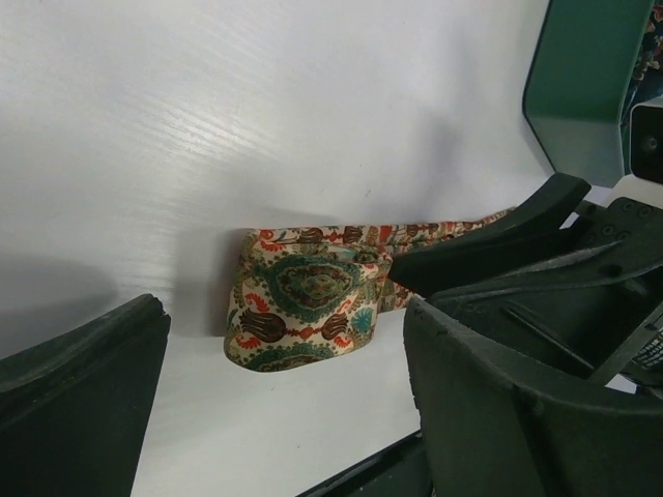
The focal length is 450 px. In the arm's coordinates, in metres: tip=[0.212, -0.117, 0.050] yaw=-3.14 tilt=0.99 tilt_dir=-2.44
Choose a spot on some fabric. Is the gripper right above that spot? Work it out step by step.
Fabric: pixel (314, 289)
Where the gripper would land: (199, 271)
Offset right in the image ≈ 0.028 m
Offset up in the image ≈ -0.007 m
Image right, in the arm's axes = (cos(yaw), sin(yaw)) = (cos(-3.14), sin(-3.14)) = (-1.000, -0.002)
Image up, in the arm's axes = (-sin(yaw), cos(yaw)) = (0.002, -1.000)
Move = offset right * image right + offset up * image up = 0.028 * (-1.000, -0.002) + (-0.007) * (0.002, -1.000) = (-0.028, 0.007) m
Goal = tip + move = (0.212, -0.117) + (-0.028, 0.007) = (0.184, -0.110) m
Length of the move = sqrt((-0.028)^2 + 0.007^2) = 0.029 m
Lined up (within 0.02 m)? 0.029 >= 0.02, so no
